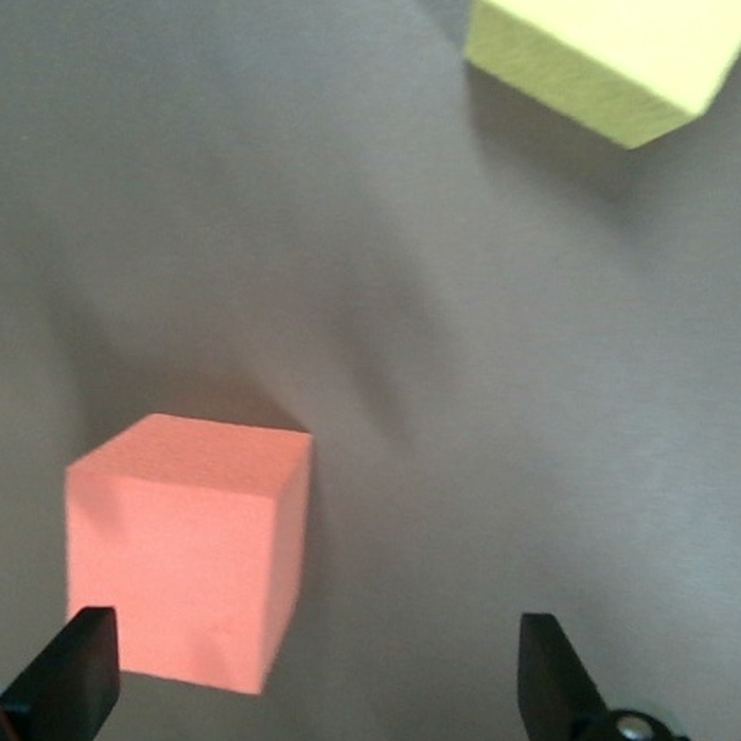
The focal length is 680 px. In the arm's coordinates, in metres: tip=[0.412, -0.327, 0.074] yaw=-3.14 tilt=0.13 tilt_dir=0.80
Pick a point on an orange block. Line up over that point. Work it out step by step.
Orange block: at (192, 550)
Where the gripper would land: (355, 521)
Gap right in the picture ≈ -0.039 m
Gap up in the picture ≈ 0.014 m (measured in the arm's xy plane; from this camera angle, the point appears below the landing spot)
Picture right, in the arm's axes = (cos(yaw), sin(yaw)) = (cos(-3.14), sin(-3.14)) = (-1.000, -0.002)
Picture up, in the arm's axes = (-sin(yaw), cos(yaw)) = (0.002, -1.000)
Move = gap right × picture right + gap up × picture up = -0.039 × (-1.000, -0.002) + 0.014 × (0.002, -1.000) = (0.039, -0.014) m
New position = tip + move = (0.412, -0.327) + (0.039, -0.014) = (0.451, -0.341) m
Distance to move = √(0.039² + (-0.014)²) = 0.041 m
Lined up before moving (within 0.02 m)? 0.041 ≥ 0.02, so no
